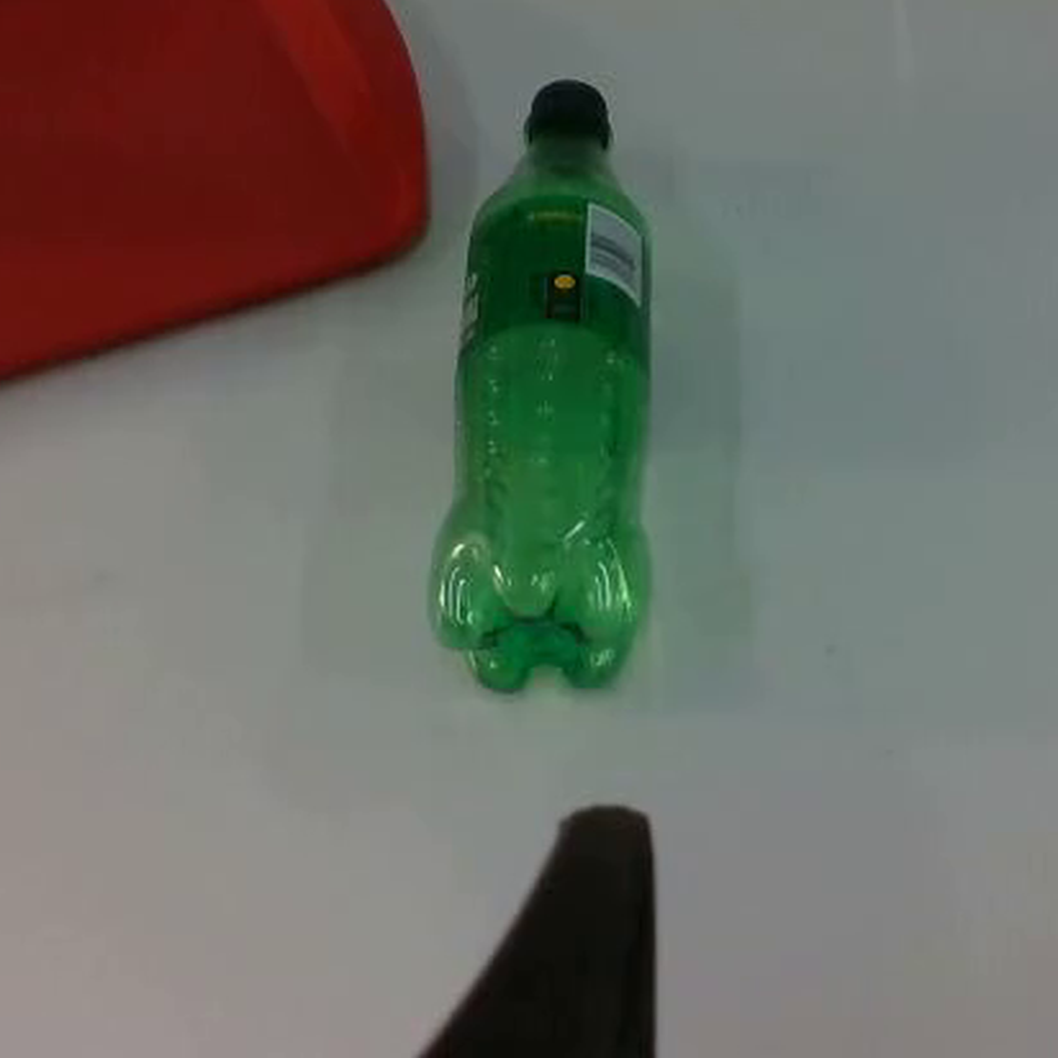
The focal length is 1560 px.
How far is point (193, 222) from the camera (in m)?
0.584
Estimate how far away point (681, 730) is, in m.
0.448
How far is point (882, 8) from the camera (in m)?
0.672
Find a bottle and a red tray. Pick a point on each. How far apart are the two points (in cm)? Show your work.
Bottle: pixel (540, 550), depth ≈ 42.6 cm
Red tray: pixel (124, 127), depth ≈ 62.0 cm
Gap in the image plane ≈ 23.8 cm
Depth gap = 62.0 − 42.6 = 19.4 cm
Total distance = √(gap in the image plane² + depth gap²) = √(23.8² + 19.4²) = 30.7 cm
